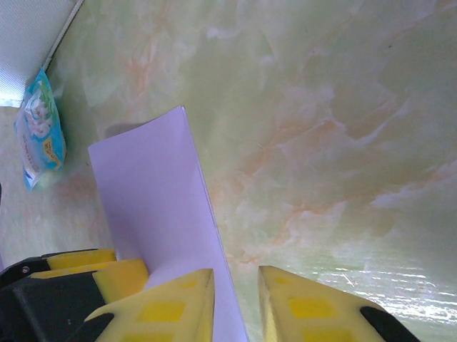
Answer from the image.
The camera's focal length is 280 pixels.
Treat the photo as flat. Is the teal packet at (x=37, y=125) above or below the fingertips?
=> above
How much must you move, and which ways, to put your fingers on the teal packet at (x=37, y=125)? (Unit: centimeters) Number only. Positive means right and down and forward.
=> [-18.0, -0.5, 18.0]
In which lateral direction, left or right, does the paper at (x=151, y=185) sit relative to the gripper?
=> left
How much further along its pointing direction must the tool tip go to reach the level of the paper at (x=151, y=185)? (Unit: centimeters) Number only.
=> 9.7
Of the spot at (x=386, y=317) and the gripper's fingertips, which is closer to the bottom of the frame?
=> the spot at (x=386, y=317)
